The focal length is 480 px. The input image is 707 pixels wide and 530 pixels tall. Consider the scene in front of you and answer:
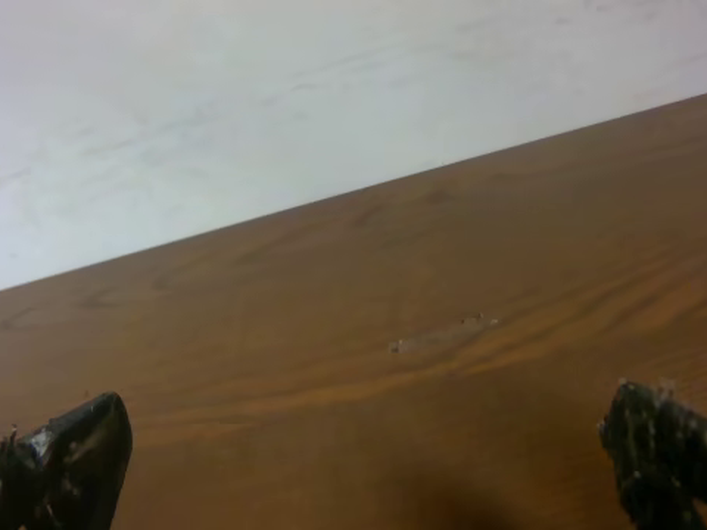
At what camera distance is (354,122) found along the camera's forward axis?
0.573m

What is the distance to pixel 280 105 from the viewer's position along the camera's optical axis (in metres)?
0.558

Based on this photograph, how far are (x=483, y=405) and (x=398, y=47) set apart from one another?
0.408m

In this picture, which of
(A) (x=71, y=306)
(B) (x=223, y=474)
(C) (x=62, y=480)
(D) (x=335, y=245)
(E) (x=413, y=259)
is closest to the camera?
(C) (x=62, y=480)

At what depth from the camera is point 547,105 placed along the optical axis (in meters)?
0.573

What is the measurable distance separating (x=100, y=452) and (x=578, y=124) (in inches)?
24.87

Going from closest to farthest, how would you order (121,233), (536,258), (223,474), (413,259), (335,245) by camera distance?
1. (223,474)
2. (536,258)
3. (413,259)
4. (335,245)
5. (121,233)

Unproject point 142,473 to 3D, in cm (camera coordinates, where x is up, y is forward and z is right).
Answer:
(-14.1, 32.2, -14.3)

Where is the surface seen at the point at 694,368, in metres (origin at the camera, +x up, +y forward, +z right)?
(-0.060, 0.273, 0.198)

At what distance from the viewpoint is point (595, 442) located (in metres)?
0.253

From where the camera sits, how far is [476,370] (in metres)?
0.317

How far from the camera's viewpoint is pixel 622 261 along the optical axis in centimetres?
36.7

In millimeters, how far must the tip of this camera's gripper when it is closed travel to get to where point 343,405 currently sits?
236

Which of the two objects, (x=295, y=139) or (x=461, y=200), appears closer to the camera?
(x=461, y=200)

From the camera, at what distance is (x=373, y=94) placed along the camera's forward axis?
0.557 metres

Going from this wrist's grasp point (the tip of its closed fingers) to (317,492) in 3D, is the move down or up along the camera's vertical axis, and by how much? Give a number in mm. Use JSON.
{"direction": "down", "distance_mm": 96}

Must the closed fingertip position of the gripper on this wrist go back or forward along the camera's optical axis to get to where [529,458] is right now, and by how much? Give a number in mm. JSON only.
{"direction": "forward", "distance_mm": 161}

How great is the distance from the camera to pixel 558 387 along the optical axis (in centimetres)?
28.8

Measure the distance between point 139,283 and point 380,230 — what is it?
0.959ft

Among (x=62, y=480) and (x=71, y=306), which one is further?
(x=71, y=306)

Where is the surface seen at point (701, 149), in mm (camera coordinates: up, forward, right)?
(116, 472, 350)

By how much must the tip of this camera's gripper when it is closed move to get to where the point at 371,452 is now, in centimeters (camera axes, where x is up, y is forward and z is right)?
(-7.8, 19.1, 1.1)

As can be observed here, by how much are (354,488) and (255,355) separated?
0.155 m

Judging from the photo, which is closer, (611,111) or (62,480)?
(62,480)

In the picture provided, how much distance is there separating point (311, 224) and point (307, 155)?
91 mm

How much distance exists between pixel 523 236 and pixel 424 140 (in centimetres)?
21.4

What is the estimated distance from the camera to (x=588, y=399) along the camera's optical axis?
0.276 m
